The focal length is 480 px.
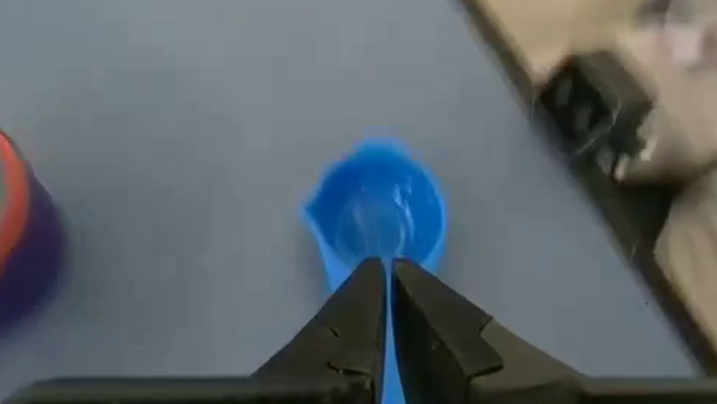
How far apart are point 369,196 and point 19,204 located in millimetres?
139

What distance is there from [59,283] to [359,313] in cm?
18.3

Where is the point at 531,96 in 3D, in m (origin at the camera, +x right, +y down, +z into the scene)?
(0.103, -0.063, 0.286)

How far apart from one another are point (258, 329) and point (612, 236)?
0.203 meters

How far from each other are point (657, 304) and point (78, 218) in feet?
0.990

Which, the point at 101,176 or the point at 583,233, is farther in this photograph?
the point at 583,233

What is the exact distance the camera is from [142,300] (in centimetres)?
21.1

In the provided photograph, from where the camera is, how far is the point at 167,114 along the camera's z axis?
0.800 feet

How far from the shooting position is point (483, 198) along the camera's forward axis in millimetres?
267

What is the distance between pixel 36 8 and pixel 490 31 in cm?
26.7

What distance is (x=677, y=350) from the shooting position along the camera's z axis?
0.260 meters

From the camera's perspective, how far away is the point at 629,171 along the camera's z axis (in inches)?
11.06

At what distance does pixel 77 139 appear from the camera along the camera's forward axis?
0.751 ft

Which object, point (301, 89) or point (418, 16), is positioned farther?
point (418, 16)

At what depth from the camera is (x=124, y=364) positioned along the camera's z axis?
20.1 cm

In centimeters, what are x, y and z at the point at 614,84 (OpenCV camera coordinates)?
(12.5, -5.7, 23.5)

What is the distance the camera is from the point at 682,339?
0.860ft

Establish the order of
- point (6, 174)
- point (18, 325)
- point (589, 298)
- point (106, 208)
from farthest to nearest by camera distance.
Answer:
point (589, 298)
point (106, 208)
point (18, 325)
point (6, 174)

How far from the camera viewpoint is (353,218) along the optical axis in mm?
221

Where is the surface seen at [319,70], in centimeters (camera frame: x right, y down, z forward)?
(-2.3, -7.6, 27.2)

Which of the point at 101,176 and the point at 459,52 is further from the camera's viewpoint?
the point at 459,52

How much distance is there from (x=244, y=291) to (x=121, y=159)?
0.089 m

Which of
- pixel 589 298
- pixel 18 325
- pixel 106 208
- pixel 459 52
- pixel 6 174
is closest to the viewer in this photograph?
pixel 6 174
